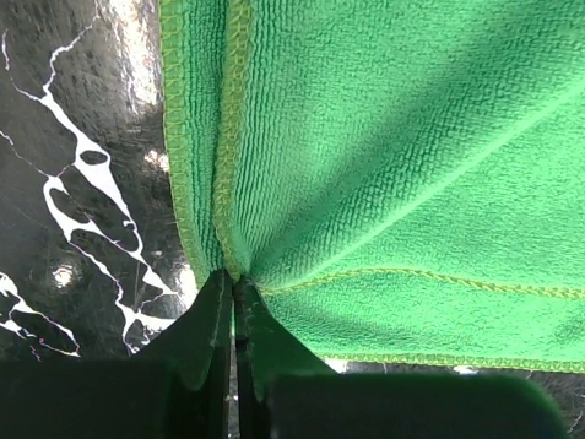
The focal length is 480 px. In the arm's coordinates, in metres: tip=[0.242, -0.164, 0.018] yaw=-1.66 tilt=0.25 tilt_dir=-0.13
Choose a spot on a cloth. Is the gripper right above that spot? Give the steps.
Cloth: at (399, 103)
Where the gripper would land: (234, 277)
Offset right in the image ~ 0.040 m
Offset up in the image ~ 0.060 m
Image right, in the arm's axes = (cos(yaw), sin(yaw)) = (cos(-1.66), sin(-1.66)) = (-0.089, -0.996)
Image up, in the arm's axes = (-sin(yaw), cos(yaw)) = (0.996, -0.089)
Move = offset right * image right + offset up * image up = 0.040 * (-0.089, -0.996) + 0.060 * (0.996, -0.089) = (0.056, -0.045) m
Target = tip + move = (0.242, -0.164) + (0.056, -0.045) = (0.298, -0.209) m
Distance to move = sqrt(0.056**2 + (-0.045)**2) = 0.072 m
Lined up (within 0.02 m)? 0.072 >= 0.02, so no
